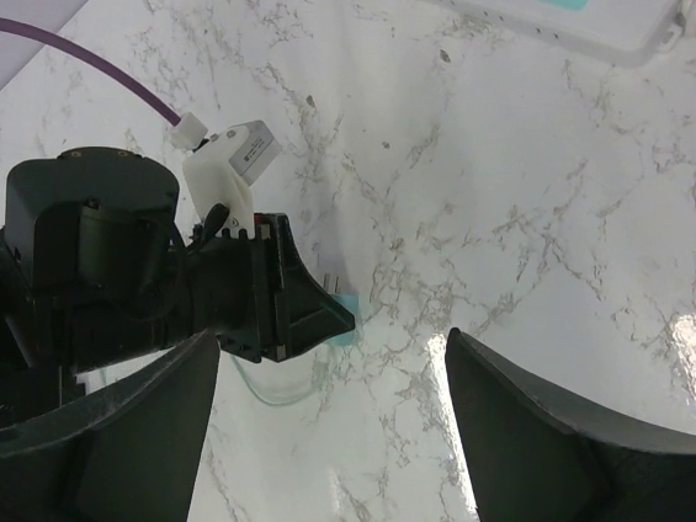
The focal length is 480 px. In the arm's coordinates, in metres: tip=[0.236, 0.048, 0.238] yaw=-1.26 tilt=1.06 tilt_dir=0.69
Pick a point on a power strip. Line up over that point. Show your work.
Power strip: at (619, 22)
Where the gripper would land: (512, 325)
Offset right in the image ≈ 0.077 m
Offset up in the image ≈ 0.180 m
Image right, in the arm's axes = (cos(yaw), sin(yaw)) = (cos(-1.26), sin(-1.26)) = (0.306, -0.952)
Image up, in the arm's axes = (-sin(yaw), cos(yaw)) = (0.952, 0.306)
Move = offset right × image right + offset up × image up = 0.077 × (0.306, -0.952) + 0.180 × (0.952, 0.306) = (0.195, -0.018) m
New position = tip + move = (0.236, 0.048) + (0.195, -0.018) = (0.431, 0.030) m
Distance to move = √(0.195² + (-0.018)²) = 0.196 m
Lined up already (within 0.02 m)? 0.196 ≥ 0.02, so no
